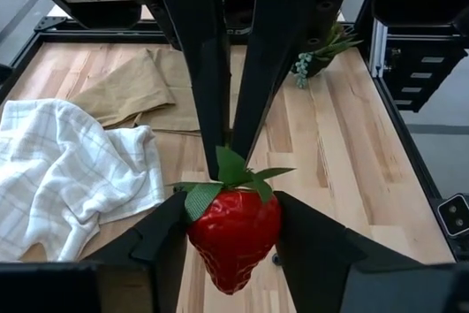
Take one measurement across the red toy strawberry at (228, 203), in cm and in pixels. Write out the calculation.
Physical size ~ 4.1 cm
Endpoints: (207, 271), (243, 159)
Size in pixels = sqrt((243 - 207)**2 + (271 - 159)**2) = 118 px
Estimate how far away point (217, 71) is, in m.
0.10
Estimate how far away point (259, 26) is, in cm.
9.8
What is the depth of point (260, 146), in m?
0.48
